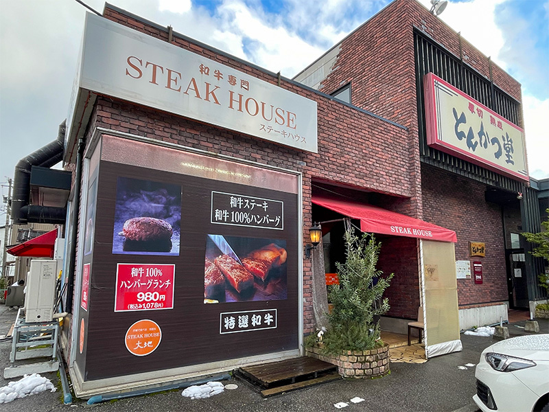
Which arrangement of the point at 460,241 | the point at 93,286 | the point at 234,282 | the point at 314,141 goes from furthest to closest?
1. the point at 460,241
2. the point at 314,141
3. the point at 234,282
4. the point at 93,286

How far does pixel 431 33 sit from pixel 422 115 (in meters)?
2.79

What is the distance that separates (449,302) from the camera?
7.92 meters

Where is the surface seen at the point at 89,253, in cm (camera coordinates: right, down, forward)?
(-255, 66, 495)

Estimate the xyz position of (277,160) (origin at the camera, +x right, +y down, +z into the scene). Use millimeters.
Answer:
(58, -857, 6742)

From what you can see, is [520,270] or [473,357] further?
[520,270]

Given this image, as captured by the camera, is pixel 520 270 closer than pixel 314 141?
No

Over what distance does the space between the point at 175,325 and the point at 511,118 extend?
1414cm

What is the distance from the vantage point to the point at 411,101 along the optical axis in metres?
9.53

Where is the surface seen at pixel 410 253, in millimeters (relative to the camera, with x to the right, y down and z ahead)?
(3478, 1200, 9164)

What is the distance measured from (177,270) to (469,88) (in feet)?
35.9

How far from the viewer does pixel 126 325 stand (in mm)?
4809

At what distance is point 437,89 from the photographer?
32.1ft

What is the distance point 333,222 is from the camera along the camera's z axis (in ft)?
24.9

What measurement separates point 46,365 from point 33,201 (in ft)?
17.7

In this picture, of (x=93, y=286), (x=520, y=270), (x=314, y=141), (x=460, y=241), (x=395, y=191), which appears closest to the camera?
(x=93, y=286)

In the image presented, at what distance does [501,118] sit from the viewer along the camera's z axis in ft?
39.1

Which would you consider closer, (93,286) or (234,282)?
(93,286)

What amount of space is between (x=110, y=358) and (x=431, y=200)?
977 cm

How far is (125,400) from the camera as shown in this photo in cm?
451

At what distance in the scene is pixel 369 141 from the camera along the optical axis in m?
8.49

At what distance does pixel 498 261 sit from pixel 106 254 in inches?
541

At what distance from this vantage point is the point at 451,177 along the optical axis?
39.6ft
